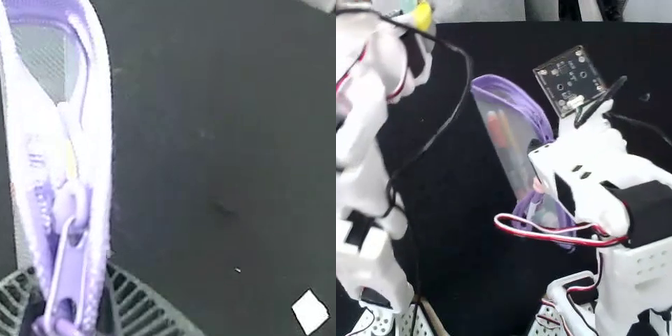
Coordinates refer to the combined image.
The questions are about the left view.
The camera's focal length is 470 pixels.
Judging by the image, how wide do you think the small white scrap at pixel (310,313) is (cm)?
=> 2.5 cm
